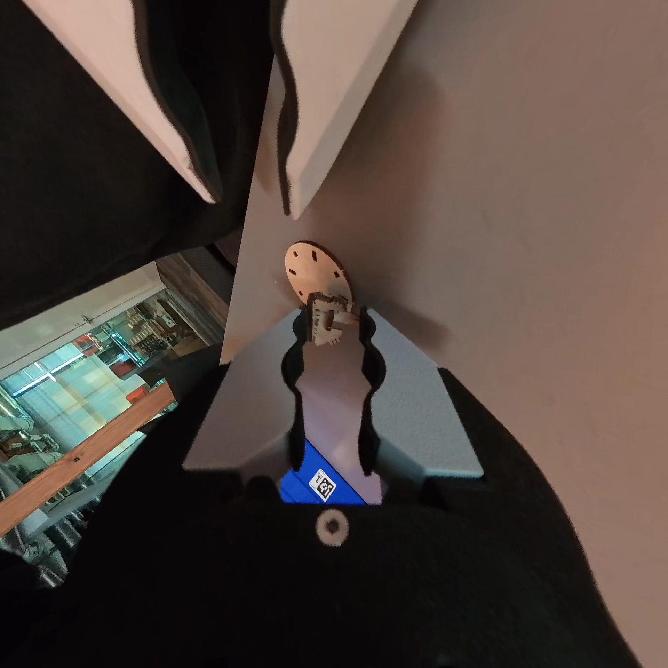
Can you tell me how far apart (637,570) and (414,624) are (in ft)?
0.643

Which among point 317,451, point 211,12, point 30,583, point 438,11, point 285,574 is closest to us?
point 285,574

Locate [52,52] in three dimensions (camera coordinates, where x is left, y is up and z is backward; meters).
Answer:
(0.104, 0.104, -0.104)

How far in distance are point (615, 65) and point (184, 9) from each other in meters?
0.135

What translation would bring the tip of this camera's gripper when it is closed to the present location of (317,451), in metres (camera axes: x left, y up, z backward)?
(0.027, -0.212, -0.316)

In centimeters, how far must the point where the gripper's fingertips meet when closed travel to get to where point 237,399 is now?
8.4

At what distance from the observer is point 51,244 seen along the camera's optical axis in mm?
137

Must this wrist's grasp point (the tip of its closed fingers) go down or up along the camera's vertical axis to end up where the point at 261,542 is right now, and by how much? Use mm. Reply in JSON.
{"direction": "down", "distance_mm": 50}

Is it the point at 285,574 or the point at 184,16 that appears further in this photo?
the point at 184,16

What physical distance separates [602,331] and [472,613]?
3.55 inches

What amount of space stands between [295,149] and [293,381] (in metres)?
0.072

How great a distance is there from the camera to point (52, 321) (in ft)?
10.166

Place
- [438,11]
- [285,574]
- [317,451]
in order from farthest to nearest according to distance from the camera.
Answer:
[317,451] > [438,11] > [285,574]

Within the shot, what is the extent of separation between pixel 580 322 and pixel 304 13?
10.8 centimetres

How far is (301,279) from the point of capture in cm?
17.6

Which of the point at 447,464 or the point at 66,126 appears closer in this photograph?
the point at 447,464

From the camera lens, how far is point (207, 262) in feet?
1.337

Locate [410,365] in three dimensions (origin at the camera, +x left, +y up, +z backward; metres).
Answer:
(-0.026, -0.011, -0.094)

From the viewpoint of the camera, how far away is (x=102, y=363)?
4559 mm

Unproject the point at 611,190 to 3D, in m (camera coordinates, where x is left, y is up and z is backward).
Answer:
(-0.068, 0.035, -0.068)

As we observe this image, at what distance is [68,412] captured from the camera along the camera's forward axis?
4.363 metres

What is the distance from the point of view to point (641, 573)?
0.144 meters

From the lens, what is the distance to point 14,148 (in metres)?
0.113

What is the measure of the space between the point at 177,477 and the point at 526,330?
119mm

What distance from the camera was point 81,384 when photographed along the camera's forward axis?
4.450m

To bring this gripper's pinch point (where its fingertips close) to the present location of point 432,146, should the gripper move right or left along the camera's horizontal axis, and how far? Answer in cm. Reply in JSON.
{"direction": "right", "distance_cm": 3.1}

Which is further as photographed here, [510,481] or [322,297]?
[322,297]
